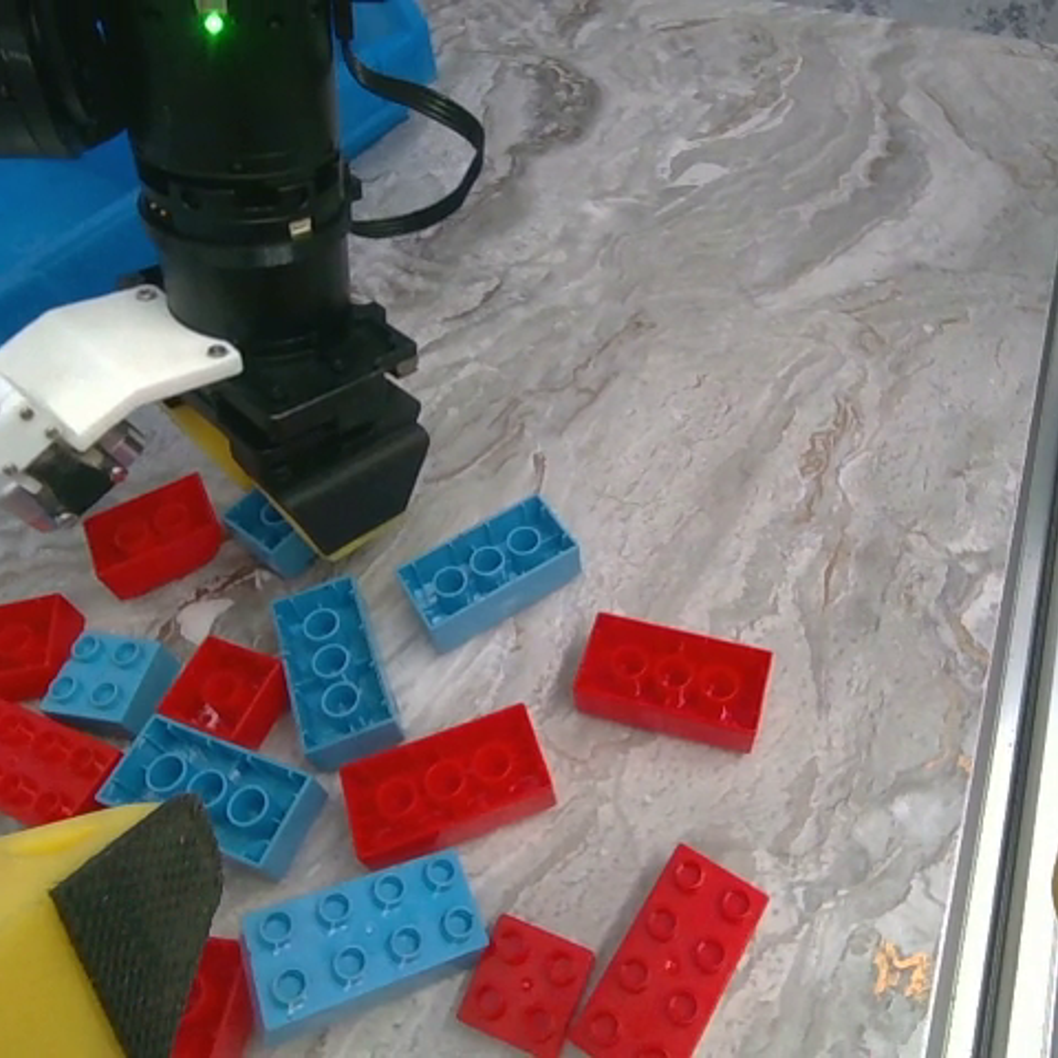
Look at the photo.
(1) Sliding a ruler held flat across the picture from its top edge downward, which of the marble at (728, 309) or the blue brick at (336, 948) does the ruler reach first?
Solution: the marble
(2) Suppose someone exchanges the positions of the marble and the blue brick at (336, 948); where would the blue brick at (336, 948) sit relative to the marble in the photo, left or right?
Solution: right
(3) If the marble and the blue lego at (519, 556) got mixed up and traded places, where would the blue lego at (519, 556) sit relative to the marble afterward, left or right?
Solution: right
(4) If a fog effect that thickens with distance were added to this image, which of the marble or the blue brick at (336, 948) would stay more clearly visible?
Solution: the blue brick
(5) If an ultrasonic sensor beside the lens pinged both, which echo would return first: the blue brick at (336, 948) or the marble?
Solution: the blue brick
